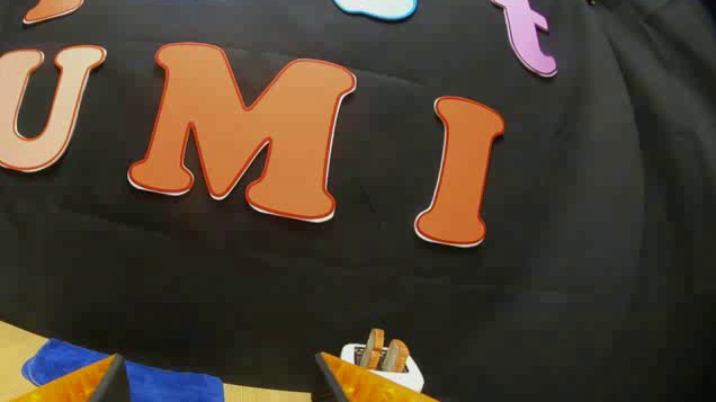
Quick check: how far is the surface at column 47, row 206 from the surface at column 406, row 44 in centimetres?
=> 77.5 cm
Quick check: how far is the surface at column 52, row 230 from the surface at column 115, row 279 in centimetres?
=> 16.5 cm
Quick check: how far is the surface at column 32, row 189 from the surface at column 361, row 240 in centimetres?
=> 61.6 cm
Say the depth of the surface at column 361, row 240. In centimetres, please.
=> 60.3 cm
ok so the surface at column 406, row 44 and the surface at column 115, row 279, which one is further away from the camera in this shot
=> The surface at column 406, row 44
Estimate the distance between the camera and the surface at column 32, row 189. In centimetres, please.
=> 45.7 cm
